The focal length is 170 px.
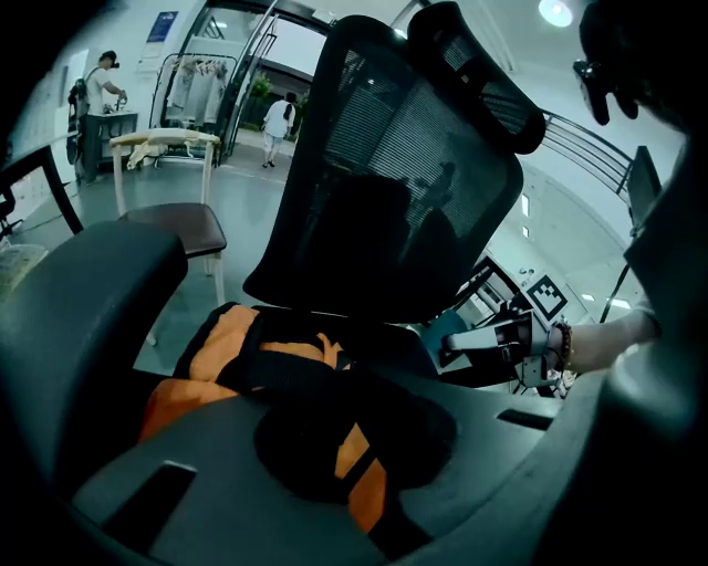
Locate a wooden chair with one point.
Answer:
(166, 210)

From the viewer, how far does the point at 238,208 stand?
1.404 meters

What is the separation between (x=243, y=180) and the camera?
1.843 m

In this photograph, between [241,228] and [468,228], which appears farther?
[241,228]

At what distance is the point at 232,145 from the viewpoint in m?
2.048

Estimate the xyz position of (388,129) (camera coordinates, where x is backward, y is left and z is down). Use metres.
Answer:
(-0.185, -0.049, -0.217)

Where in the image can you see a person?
(273, 121)

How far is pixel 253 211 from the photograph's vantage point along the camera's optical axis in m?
1.502

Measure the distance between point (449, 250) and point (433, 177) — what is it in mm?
158

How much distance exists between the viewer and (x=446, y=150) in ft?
0.724

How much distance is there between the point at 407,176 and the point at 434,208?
0.264ft

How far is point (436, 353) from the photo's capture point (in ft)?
3.710

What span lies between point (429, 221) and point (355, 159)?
170 millimetres

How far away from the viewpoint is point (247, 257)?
1.079m

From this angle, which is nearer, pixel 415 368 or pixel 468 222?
pixel 468 222

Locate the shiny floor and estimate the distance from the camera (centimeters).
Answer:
(238, 195), 156.2 centimeters

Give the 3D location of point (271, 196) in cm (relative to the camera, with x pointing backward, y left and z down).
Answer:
(-190.6, 107.6, -112.5)

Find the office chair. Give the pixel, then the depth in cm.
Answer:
(409, 165), 22.3 cm

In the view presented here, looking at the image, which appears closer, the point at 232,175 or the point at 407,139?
the point at 407,139

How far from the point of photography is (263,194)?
185.2cm

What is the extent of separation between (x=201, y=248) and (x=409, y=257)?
1.790 feet
